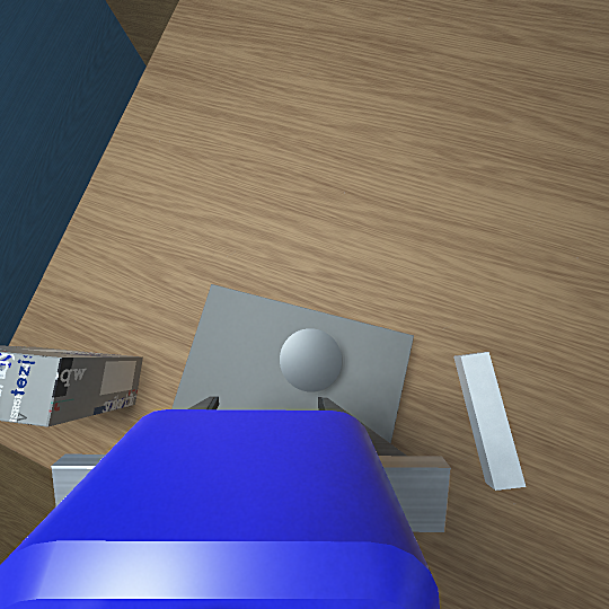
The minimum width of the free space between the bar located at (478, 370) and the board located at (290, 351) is 37 millimetres.
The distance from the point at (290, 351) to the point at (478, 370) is 141 millimetres.
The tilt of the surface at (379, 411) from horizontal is 0 degrees.
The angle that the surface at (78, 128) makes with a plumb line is 0 degrees.
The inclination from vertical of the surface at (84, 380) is 0 degrees.
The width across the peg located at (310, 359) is 46 millimetres.
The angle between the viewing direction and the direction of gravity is 11 degrees.
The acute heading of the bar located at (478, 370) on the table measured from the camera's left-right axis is 81 degrees.
